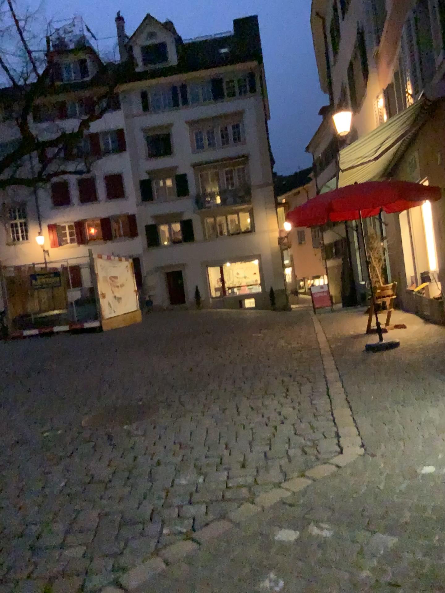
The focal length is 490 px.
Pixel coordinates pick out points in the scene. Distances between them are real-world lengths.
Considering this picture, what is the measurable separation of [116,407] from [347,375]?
7.58 ft

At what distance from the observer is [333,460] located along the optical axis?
3.02 meters

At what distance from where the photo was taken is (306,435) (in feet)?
11.6

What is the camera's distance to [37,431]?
4.39 metres

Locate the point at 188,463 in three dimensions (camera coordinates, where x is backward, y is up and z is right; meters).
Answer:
(-3.32, -1.17, -0.23)

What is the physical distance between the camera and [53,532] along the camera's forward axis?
264cm

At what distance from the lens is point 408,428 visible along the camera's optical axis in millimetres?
3330

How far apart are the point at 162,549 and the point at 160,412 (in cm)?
227

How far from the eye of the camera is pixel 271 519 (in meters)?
2.45

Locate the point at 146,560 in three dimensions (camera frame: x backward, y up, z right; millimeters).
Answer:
(-2270, -1248, -348)

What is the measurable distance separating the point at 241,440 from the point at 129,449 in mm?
849

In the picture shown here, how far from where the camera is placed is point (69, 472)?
3424mm

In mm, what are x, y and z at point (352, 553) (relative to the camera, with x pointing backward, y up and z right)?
(-2057, -1102, 546)

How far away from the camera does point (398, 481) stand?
261 cm

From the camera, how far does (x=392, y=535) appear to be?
214cm
